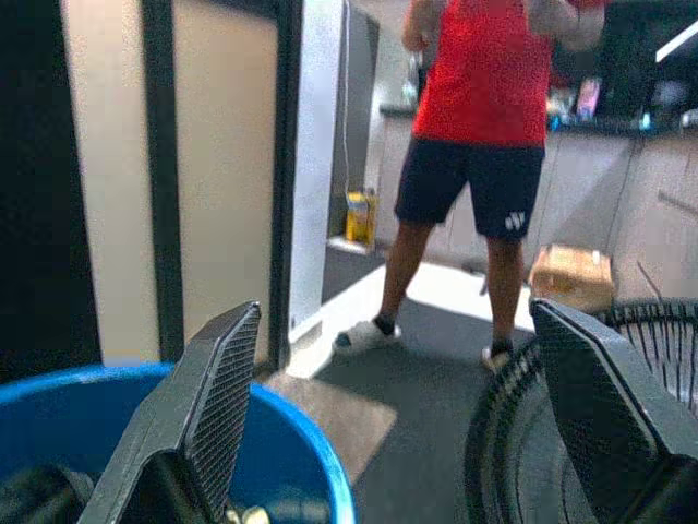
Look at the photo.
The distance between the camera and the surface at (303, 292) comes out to 132.2 centimetres.
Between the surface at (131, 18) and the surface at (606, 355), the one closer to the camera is the surface at (606, 355).
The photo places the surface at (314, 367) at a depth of 131.1 centimetres.
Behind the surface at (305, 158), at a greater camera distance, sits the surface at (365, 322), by 28.9 centimetres.
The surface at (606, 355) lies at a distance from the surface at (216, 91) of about 96.1 centimetres.
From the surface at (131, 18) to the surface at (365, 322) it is 105.5 centimetres.
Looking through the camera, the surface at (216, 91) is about 91.0 centimetres away.
